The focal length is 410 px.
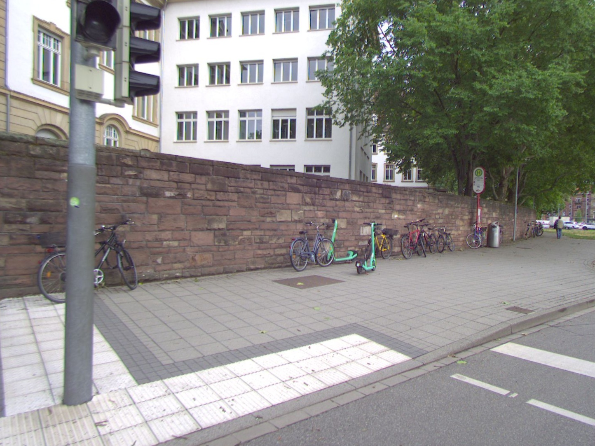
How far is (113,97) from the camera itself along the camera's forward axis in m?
3.32

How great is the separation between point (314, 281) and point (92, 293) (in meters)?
3.78

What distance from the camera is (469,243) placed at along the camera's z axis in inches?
682

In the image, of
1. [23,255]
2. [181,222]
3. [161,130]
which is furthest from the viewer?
[161,130]

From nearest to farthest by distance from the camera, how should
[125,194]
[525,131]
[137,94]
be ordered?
1. [137,94]
2. [125,194]
3. [525,131]

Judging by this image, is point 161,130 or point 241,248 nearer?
point 241,248

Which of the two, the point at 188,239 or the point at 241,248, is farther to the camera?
the point at 241,248

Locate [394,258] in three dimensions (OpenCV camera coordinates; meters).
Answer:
(2.92, 1.03, 12.13)

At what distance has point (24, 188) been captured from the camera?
19.9 ft

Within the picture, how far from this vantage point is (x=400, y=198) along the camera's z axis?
1349cm

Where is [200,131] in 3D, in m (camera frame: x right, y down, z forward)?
(-6.44, -5.85, 27.63)

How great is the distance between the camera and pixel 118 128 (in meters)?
24.8

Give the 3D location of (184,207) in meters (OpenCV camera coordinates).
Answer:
(-2.13, -0.28, 7.84)

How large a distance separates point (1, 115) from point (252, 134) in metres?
14.9

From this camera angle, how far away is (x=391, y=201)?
13126mm

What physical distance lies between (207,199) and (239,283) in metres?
1.82

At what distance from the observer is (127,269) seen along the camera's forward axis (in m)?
7.12

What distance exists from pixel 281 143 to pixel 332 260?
16.9m

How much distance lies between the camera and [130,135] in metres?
25.8

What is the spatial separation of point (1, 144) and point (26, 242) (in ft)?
49.7

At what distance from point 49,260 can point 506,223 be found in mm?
22615

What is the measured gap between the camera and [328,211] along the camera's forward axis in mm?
10892

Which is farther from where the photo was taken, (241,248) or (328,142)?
(328,142)
